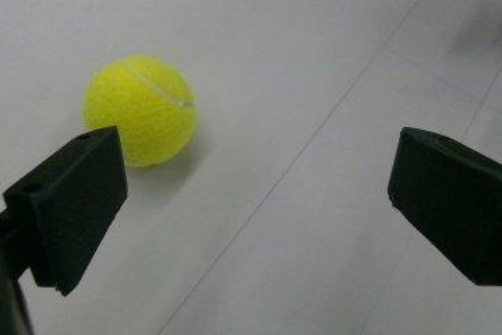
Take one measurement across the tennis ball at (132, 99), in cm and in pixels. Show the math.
Real size ≈ 6.1 cm
Edges: (101, 70), (182, 146)
Size in pixels = √((182 - 101)² + (146 - 70)²) = 111 px
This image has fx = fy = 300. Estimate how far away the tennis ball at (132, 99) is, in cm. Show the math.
Depth = focal length · real size / size in pixels = 300 · 6.1 / 111 = 16.5 cm
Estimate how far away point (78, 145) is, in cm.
8.1
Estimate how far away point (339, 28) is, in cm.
27.3
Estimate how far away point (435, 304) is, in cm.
18.7
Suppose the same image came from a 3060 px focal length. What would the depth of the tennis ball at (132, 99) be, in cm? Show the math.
Depth = focal length · real size / size in pixels = 3060 · 6.1 / 111 = 168.2 cm
